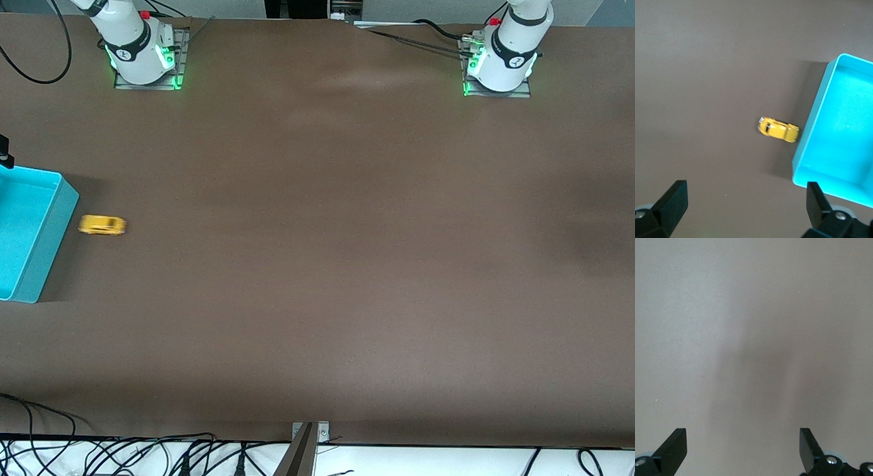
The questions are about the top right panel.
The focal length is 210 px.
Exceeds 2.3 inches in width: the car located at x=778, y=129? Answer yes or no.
no
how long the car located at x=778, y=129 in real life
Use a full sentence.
In real life, the car located at x=778, y=129 is about 11.1 centimeters long.
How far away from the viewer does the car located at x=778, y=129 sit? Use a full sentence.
From the viewpoint of this photo, the car located at x=778, y=129 is 54.1 centimeters away.
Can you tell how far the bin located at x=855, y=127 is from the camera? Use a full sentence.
The camera sees the bin located at x=855, y=127 at a depth of 55.8 centimeters.
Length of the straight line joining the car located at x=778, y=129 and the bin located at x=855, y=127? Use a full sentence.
The real-world distance between the car located at x=778, y=129 and the bin located at x=855, y=127 is approximately 21.5 centimeters.
